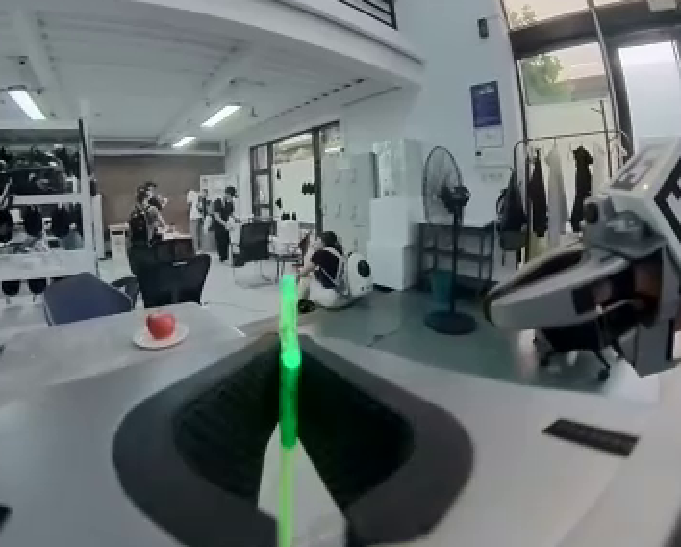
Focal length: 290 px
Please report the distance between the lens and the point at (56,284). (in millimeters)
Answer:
808 millimeters.
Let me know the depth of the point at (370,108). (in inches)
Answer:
138.2 inches.
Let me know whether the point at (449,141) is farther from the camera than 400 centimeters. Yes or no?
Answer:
No.
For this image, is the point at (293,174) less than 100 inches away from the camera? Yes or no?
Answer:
No.
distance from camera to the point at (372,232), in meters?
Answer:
3.453 meters.
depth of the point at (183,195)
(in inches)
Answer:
191.0 inches.
